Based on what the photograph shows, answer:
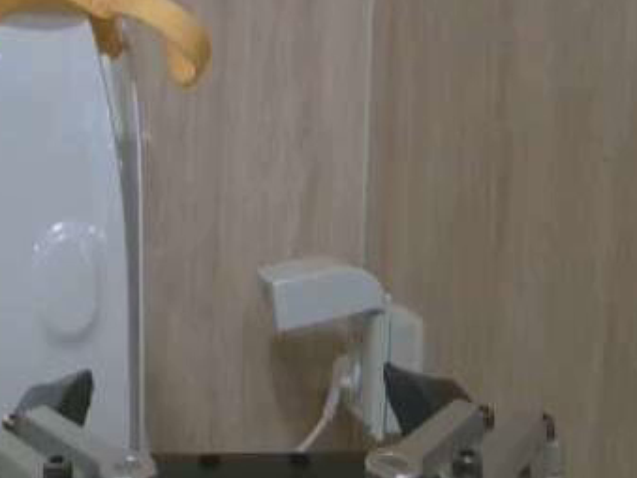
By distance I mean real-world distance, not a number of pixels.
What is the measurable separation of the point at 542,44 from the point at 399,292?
244 mm

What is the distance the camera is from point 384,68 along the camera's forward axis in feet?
2.425

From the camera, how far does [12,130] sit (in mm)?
307

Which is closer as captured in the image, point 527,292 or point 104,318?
point 104,318

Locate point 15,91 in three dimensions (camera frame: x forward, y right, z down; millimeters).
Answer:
(312, -166, -61)

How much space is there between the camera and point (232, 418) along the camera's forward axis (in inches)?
26.54

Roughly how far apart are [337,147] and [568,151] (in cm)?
27.0

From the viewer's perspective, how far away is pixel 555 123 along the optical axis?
531 mm

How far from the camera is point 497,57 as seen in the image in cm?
60.5

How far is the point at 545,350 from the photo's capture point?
1.776ft

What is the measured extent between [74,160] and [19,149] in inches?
1.16

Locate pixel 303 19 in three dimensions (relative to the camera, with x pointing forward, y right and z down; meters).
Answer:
(0.714, -0.020, -0.193)

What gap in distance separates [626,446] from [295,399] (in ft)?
1.089

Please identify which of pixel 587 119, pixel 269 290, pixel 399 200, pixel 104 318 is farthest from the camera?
pixel 399 200

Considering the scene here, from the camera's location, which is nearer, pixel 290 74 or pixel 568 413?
pixel 568 413

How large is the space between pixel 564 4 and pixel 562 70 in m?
0.039

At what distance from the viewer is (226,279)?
2.229ft

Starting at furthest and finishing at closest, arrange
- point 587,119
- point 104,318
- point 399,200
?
1. point 399,200
2. point 587,119
3. point 104,318

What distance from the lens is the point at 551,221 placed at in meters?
0.534

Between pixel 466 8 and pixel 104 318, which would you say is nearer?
pixel 104 318

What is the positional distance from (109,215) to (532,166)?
1.246 ft

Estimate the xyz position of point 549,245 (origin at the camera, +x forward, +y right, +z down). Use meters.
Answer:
(0.536, 0.185, 0.003)

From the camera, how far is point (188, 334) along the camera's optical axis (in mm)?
665
